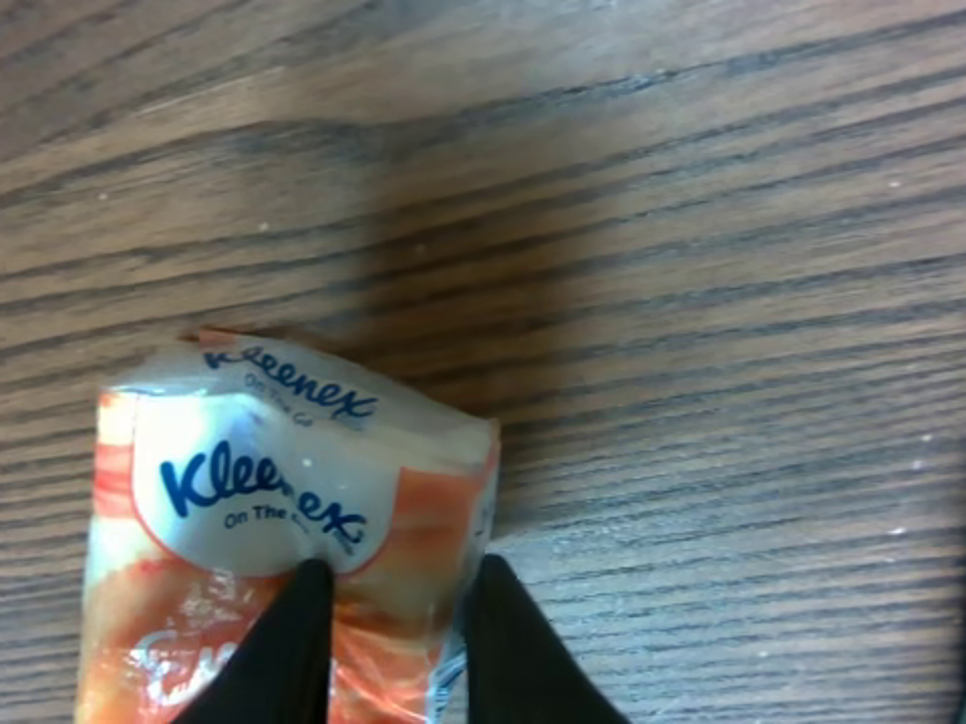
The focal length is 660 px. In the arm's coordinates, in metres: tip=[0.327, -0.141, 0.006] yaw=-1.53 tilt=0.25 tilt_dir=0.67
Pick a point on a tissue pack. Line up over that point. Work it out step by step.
Tissue pack: pixel (282, 493)
Where the gripper would land: (384, 595)
Offset right in the picture ≈ -0.013 m
Offset up in the picture ≈ 0.018 m
Picture right, in the arm's axes = (cos(yaw), sin(yaw)) = (cos(-1.53), sin(-1.53)) = (0.041, -0.999)
Picture up, in the arm's axes = (-sin(yaw), cos(yaw)) = (0.999, 0.041)
Move = offset right × picture right + offset up × picture up = -0.013 × (0.041, -0.999) + 0.018 × (0.999, 0.041) = (0.017, 0.014) m
Target = tip + move = (0.327, -0.141) + (0.017, 0.014) = (0.344, -0.127) m
Length of the move = √(0.017² + 0.014²) = 0.022 m
Already lined up (within 0.02 m)? 0.022 ≥ 0.02, so no
